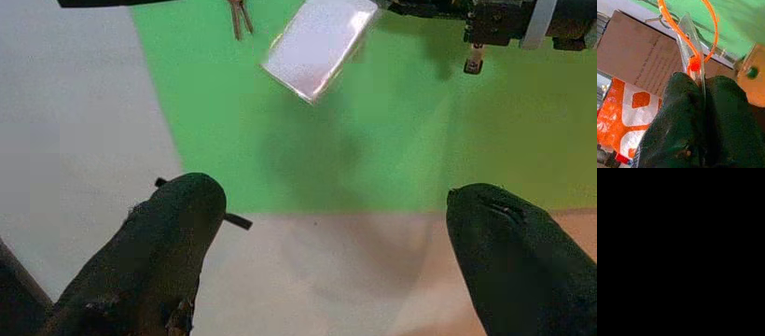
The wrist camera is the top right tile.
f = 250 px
From the lens, the point at column 650, row 40 is about 65.8 cm away.
From the lens, the point at column 732, row 9 is about 11.1 cm away.
From the camera's viewpoint, the farther of the point at column 656, row 89 and the point at column 668, row 92 is the point at column 656, row 89.
The camera's distance to the point at column 648, row 94 comes out to 81.1 cm.
The real-world distance between the point at column 732, row 9 and the point at column 680, row 96 is approximately 5.6 cm.
Along the camera's viewing axis, the point at column 680, row 96 is 7.6 cm out.
The real-world distance between the point at column 648, row 94 and the point at column 759, row 25 is approximately 71.3 cm.
